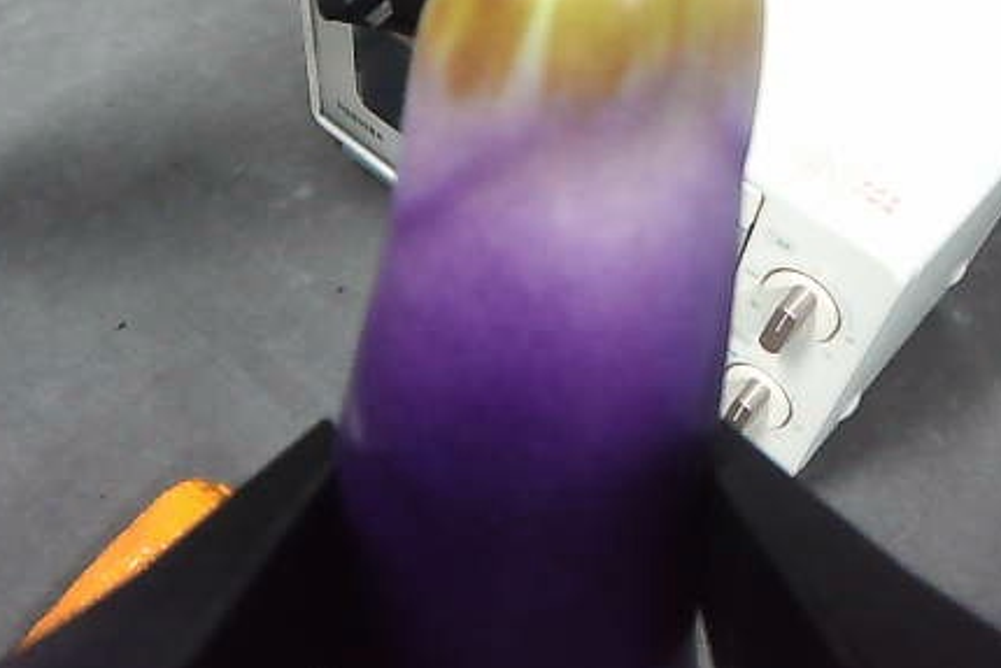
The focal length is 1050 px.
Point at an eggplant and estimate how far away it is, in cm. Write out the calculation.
Pixel: (529, 410)
Edges: (395, 202), (734, 232)
Size in pixels = √((734 - 395)² + (232 - 202)²) = 340 px
Actual size ≈ 3.1 cm
Distance from the camera = focal length × actual size / size in pixels = 1050 × 3.1 / 340 = 9.6 cm
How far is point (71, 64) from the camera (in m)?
0.72
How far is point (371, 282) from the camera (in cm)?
62.2
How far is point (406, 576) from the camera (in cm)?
9.3
